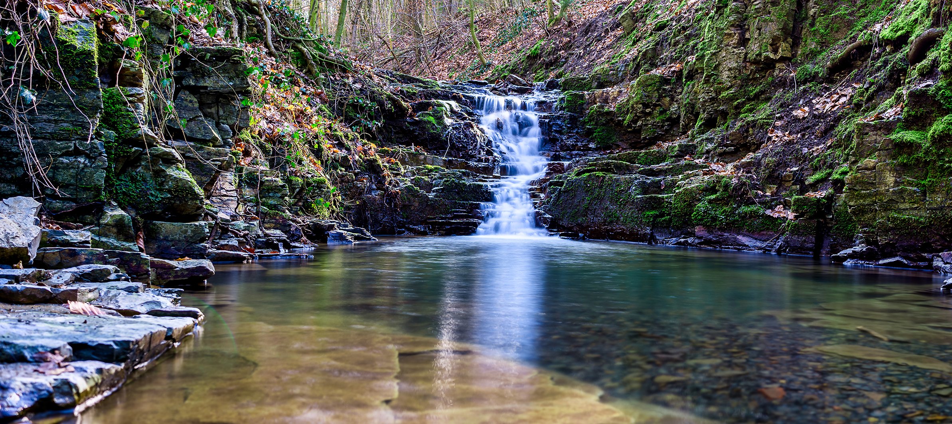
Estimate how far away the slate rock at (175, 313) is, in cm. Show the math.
Edges: (148, 311), (203, 317)
Physical span: about 30.5 cm
Apparent span = sqrt((203 - 148)^2 + (317 - 311)^2) = 55 px
Focal length: about 530 px
Depth = focal length * physical span / apparent span = 530 * 30.5 / 55 = 293.9 cm
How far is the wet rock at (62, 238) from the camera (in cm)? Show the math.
Edges: (41, 238), (90, 238)
Physical span: about 37.3 cm
Apparent span = 90 - 41 = 49 px
Depth = focal length * physical span / apparent span = 530 * 37.3 / 49 = 403.4 cm
